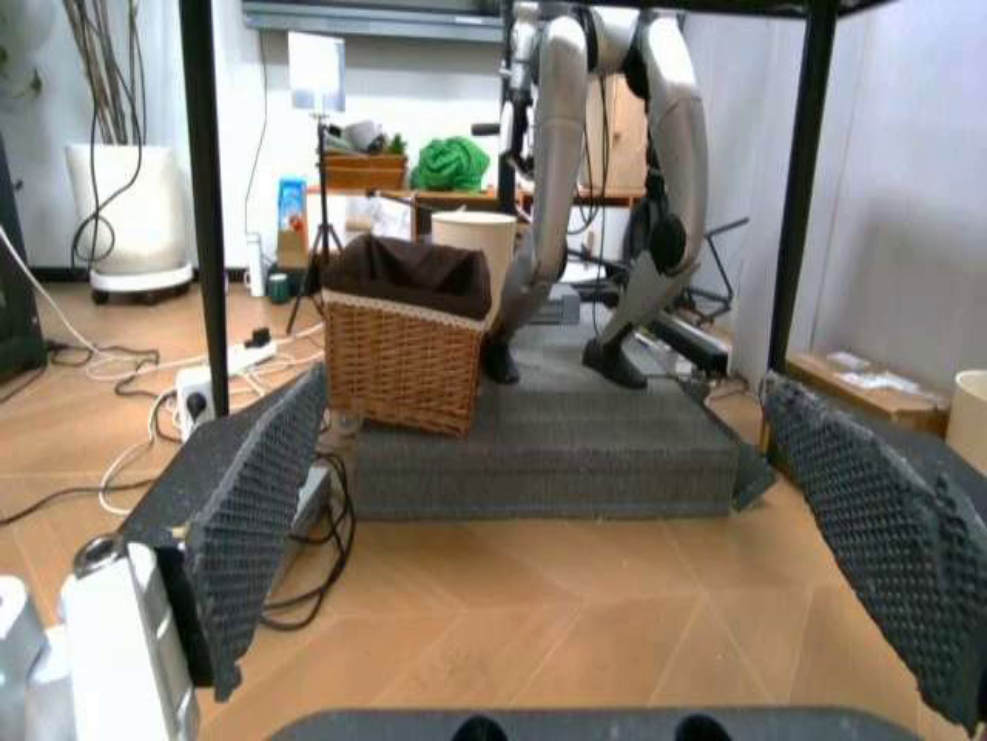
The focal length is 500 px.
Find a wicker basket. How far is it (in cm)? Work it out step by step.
Pixel: (403, 362)
Edge pixels: (326, 351), (477, 378)
Size in the image = sqrt((477 - 326)^2 + (378 - 351)^2) = 153 px
Actual size ≈ 29.2 cm
Distance = focal length * actual size / size in the image = 500 * 29.2 / 153 = 95.4 cm
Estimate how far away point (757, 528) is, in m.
0.993
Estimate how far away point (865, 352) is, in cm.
116.9
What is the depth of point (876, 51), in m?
1.127
